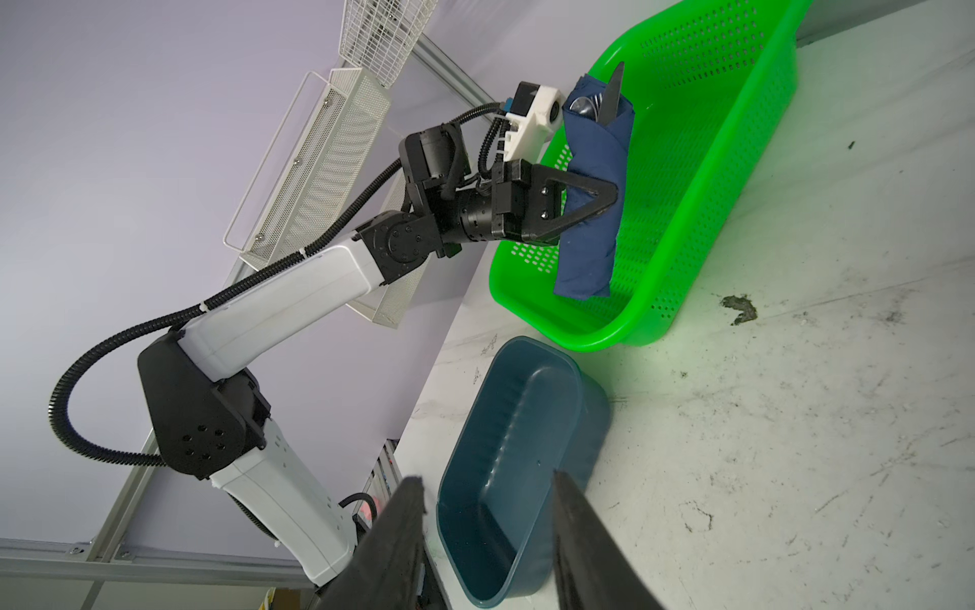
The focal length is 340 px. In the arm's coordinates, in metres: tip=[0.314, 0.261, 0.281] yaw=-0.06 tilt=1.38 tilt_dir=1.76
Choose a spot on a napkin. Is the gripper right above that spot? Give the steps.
Napkin: at (583, 265)
Spot straight below the gripper: (805, 582)
Gap right in the image ≈ -0.019 m
Gap up in the image ≈ 0.212 m
Image right, in the arm's axes = (cos(yaw), sin(yaw)) = (cos(-0.06), sin(-0.06)) = (0.998, -0.060)
Image up, in the arm's axes = (-sin(yaw), cos(yaw)) = (0.060, 0.998)
Move = gap right * image right + gap up * image up = -0.019 * (0.998, -0.060) + 0.212 * (0.060, 0.998) = (-0.006, 0.213) m
Goal = tip + move = (0.314, 0.261) + (-0.006, 0.213) = (0.308, 0.474) m
Length of the move = sqrt((-0.006)^2 + 0.213^2) = 0.213 m
Lined up (within 0.02 m)? 0.213 >= 0.02, so no
